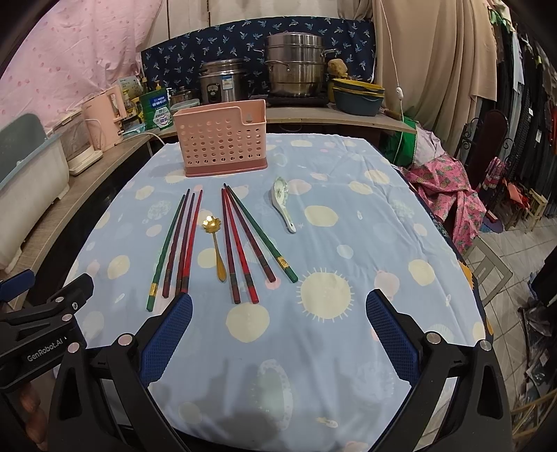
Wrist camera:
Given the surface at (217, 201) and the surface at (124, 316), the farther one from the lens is the surface at (217, 201).
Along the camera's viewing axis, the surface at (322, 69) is seventy-six centimetres out.
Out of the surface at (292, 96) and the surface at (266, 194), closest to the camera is the surface at (266, 194).
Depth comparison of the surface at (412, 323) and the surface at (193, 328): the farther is the surface at (193, 328).
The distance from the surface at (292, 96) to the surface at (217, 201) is seventy-four centimetres.
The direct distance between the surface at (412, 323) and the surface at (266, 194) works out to thirty-four centimetres.
